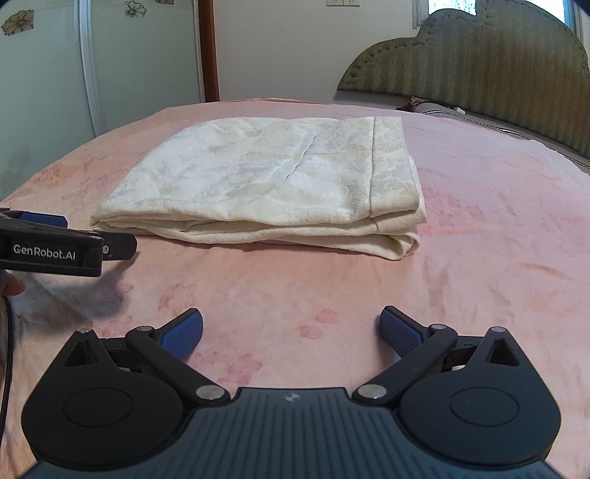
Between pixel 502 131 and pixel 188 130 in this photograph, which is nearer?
pixel 188 130

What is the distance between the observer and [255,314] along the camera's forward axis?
145mm

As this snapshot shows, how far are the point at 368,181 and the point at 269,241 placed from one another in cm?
8.1

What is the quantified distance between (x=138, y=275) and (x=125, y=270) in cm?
1.5

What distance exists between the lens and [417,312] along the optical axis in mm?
141

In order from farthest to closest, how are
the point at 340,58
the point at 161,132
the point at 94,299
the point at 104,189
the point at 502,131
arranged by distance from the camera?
the point at 340,58 > the point at 502,131 > the point at 161,132 > the point at 104,189 > the point at 94,299

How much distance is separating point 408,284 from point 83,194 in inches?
14.80

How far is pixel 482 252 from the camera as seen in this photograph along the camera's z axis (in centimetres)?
17.8

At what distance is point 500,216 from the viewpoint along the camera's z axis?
0.223 meters

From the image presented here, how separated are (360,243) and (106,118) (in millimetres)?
1214

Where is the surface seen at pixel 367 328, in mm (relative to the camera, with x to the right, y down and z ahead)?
(37, 40, 135)

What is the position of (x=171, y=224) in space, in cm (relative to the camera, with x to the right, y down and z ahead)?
(-9.3, -2.0, 19.0)

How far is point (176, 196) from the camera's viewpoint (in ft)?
0.665

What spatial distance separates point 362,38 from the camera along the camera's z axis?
3.564ft

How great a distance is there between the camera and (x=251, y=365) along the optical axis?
0.122 metres

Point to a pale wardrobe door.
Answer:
(48, 92)

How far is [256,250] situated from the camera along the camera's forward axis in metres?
0.182
